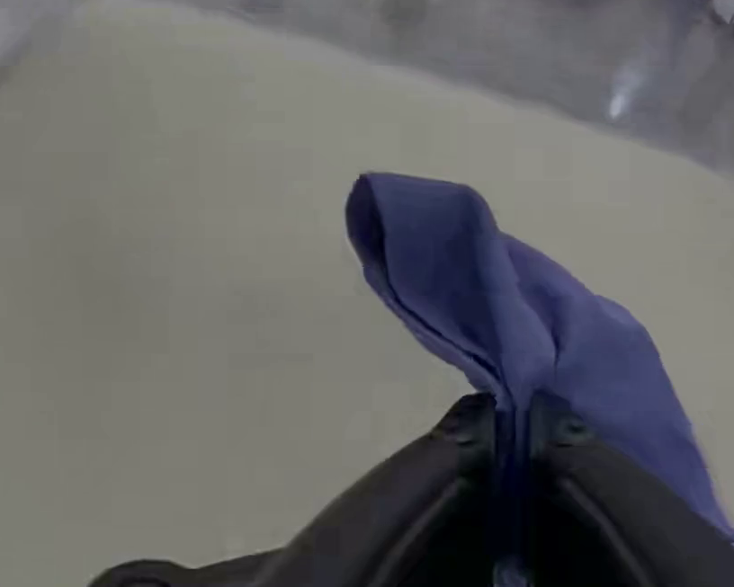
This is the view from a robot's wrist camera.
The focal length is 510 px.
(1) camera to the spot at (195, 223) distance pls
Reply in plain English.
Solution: Depth: 708 mm.
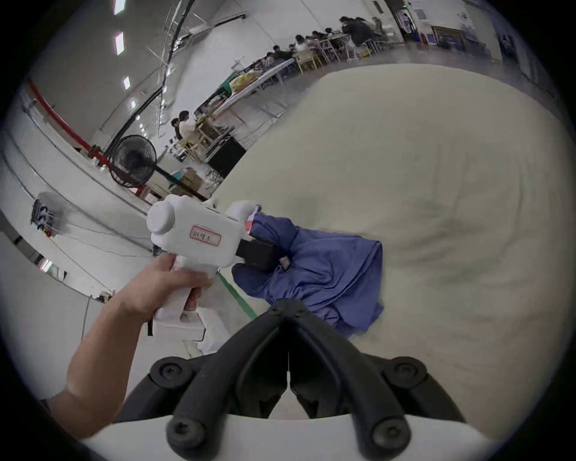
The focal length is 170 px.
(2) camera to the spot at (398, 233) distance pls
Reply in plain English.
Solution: Depth: 260 mm.
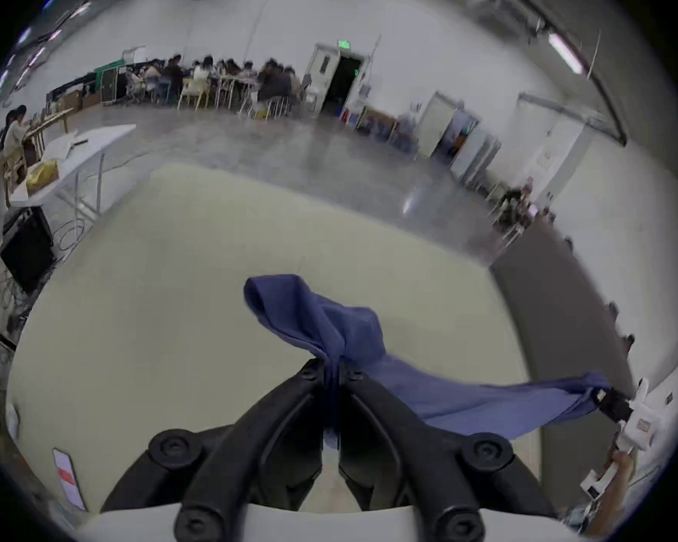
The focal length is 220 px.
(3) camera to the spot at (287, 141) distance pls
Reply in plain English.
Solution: Depth: 2826 mm.
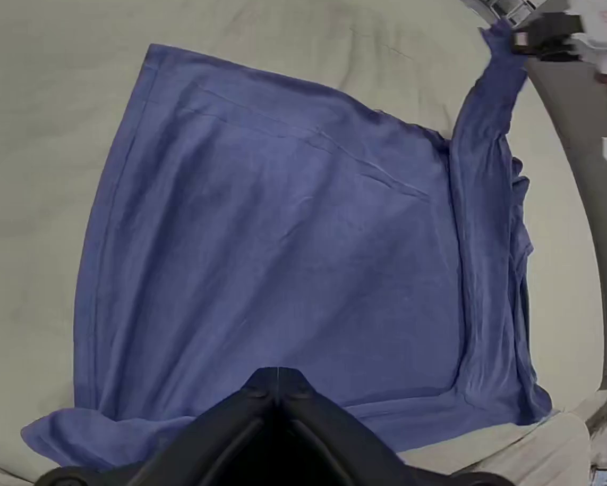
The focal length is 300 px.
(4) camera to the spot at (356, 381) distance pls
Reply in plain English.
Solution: Depth: 237 mm.
